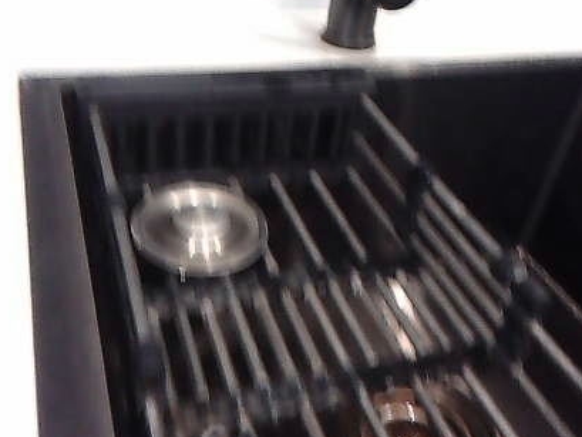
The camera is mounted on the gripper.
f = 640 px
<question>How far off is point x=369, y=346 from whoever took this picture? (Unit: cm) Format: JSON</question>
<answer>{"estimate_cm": 36.4}</answer>
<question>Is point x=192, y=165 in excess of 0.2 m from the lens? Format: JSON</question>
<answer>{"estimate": true}</answer>
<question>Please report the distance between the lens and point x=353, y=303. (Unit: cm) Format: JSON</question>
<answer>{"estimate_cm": 40.2}</answer>
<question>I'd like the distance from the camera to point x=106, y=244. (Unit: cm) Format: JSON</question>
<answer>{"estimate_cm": 33.3}</answer>
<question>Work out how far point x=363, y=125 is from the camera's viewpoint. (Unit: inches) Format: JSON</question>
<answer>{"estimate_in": 19.1}</answer>
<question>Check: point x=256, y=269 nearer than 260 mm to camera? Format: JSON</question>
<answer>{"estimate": false}</answer>
